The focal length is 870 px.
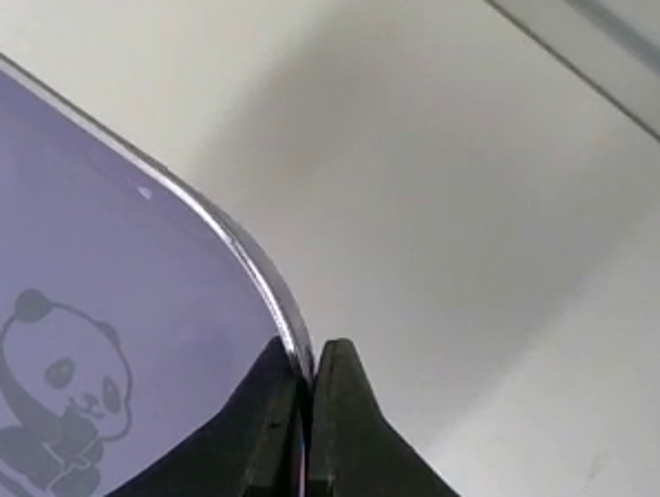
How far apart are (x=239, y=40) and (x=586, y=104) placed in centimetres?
15.2

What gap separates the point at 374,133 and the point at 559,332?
0.366 feet

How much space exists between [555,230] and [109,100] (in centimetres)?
20.5

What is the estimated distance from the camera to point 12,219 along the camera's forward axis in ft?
0.56

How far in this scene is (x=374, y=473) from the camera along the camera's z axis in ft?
0.28

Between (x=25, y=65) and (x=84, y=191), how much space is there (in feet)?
0.89

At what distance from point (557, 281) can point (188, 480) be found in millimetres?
275

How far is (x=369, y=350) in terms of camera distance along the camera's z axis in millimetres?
351

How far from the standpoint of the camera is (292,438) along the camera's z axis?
10.1 cm

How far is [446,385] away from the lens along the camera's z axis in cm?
34.3

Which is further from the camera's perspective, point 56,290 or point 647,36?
point 647,36

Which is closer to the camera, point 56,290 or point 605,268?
point 56,290

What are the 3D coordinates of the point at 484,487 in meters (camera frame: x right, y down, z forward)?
(0.060, 0.092, 0.334)

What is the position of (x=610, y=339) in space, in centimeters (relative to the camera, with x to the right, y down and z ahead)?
(10.9, 3.5, 33.3)

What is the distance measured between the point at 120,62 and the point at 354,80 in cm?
10.9

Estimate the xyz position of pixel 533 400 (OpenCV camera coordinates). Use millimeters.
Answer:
(79, 59, 335)

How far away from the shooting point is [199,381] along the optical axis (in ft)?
0.53

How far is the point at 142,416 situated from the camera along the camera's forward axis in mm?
166

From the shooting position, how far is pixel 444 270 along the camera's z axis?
0.35m

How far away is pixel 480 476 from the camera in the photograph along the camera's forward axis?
335 millimetres
